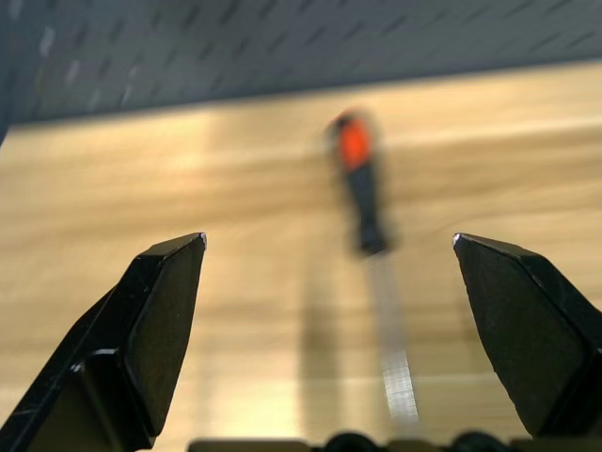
The z-distance from the camera to the screwdriver at 360,186 is 213 millimetres.
Comparing how far the spot at pixel 572,253 and the spot at pixel 220,50 are from the camera, the farther is the spot at pixel 220,50.
Measured from the camera, the spot at pixel 119,297 is 68 millimetres away.
